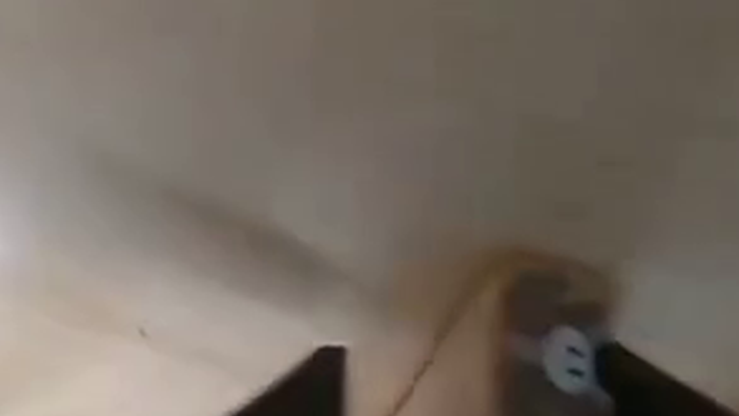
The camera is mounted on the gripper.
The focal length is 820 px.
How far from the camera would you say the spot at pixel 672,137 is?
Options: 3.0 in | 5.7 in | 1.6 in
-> 3.0 in
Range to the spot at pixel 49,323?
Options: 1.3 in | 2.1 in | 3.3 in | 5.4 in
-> 5.4 in
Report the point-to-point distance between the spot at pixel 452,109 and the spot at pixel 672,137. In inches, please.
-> 0.8 in
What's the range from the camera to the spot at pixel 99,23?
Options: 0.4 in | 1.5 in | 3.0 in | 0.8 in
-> 3.0 in
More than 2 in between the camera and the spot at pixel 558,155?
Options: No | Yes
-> Yes
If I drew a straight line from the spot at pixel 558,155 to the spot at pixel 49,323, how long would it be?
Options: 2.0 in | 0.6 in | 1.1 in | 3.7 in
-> 3.7 in
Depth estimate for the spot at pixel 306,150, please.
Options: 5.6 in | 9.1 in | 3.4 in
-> 3.4 in
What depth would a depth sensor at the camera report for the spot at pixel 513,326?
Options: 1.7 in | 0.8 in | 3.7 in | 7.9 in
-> 3.7 in
